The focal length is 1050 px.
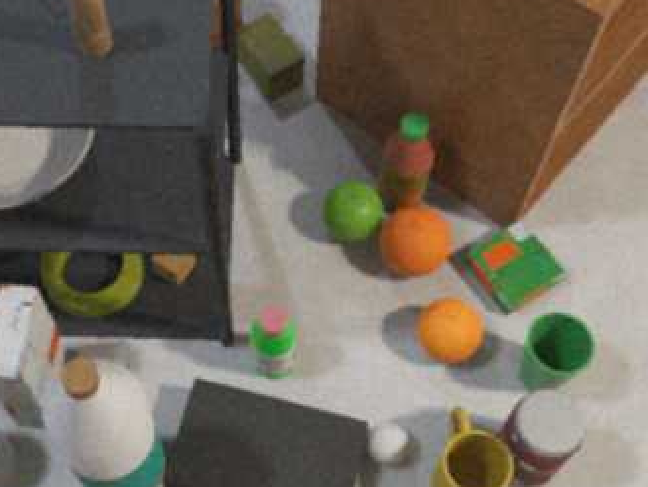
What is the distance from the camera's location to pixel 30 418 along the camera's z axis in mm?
1087

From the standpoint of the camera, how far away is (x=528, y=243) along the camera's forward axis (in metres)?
1.215

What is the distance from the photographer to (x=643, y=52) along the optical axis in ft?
4.464

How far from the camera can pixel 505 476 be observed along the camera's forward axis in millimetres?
1049

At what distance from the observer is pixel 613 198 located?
4.195 ft

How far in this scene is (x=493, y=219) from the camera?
49.35 inches

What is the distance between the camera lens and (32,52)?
2.654 feet

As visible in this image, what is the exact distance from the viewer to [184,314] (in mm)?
1179
